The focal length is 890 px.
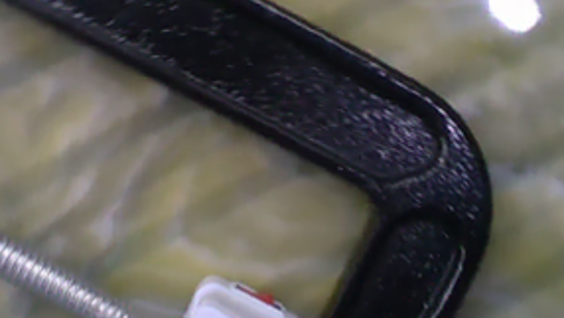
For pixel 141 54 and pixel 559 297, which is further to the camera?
pixel 559 297

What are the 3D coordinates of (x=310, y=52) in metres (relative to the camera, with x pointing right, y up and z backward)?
(0.010, 0.038, -0.321)

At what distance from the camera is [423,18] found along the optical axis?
334 millimetres

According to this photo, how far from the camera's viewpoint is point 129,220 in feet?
1.091

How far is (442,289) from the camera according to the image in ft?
1.058

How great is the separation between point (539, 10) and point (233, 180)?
0.130m

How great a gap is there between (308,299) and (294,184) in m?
0.043

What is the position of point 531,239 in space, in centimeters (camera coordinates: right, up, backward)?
(9.3, -3.0, -33.9)

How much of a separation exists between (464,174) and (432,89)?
0.035 meters

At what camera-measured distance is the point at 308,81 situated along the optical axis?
0.321 meters

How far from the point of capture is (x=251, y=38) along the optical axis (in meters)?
0.319

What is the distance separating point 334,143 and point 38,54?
11.5cm

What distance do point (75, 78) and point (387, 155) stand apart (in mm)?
119

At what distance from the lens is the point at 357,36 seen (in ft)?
1.093

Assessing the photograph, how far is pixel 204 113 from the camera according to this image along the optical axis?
33.2 cm

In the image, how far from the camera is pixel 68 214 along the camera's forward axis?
331 mm

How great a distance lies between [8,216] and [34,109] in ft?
0.135

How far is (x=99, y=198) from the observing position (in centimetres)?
33.2

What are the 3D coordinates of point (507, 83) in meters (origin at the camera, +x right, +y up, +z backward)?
(0.084, 0.028, -0.337)
